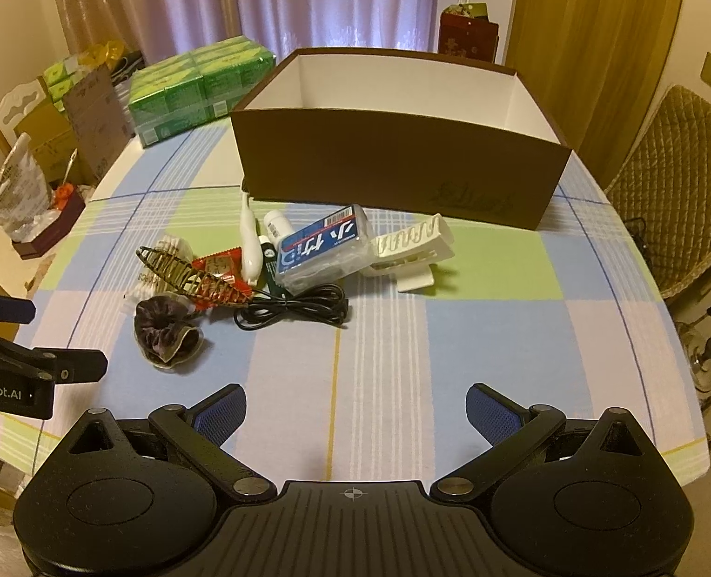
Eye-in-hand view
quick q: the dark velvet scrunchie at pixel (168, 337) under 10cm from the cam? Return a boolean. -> False
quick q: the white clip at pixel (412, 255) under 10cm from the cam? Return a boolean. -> False
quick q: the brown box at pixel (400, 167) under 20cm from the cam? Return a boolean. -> False
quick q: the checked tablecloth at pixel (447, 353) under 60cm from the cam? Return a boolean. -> True
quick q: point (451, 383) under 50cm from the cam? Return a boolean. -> True
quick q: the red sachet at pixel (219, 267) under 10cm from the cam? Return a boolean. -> False
